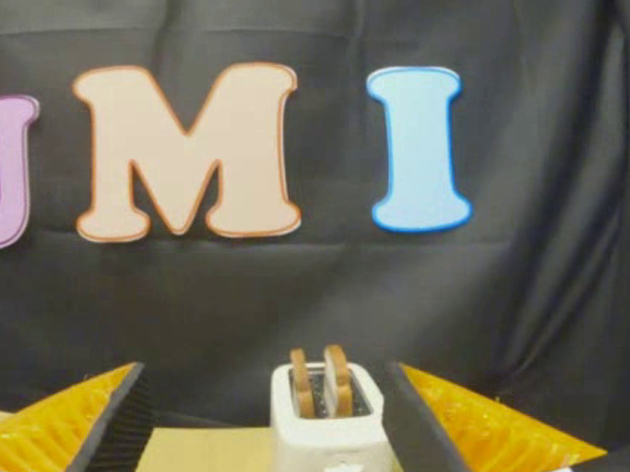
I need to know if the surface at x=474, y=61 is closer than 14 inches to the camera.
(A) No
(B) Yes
(A)
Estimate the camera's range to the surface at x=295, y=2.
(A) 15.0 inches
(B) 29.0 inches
(B)
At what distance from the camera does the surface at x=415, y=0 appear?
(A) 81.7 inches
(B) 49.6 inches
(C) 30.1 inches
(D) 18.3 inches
(C)
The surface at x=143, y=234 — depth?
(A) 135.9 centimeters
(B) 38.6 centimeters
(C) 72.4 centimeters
(C)
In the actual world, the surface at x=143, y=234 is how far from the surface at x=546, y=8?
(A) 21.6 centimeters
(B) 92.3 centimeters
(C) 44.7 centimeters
(B)
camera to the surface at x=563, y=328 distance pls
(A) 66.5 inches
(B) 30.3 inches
(B)
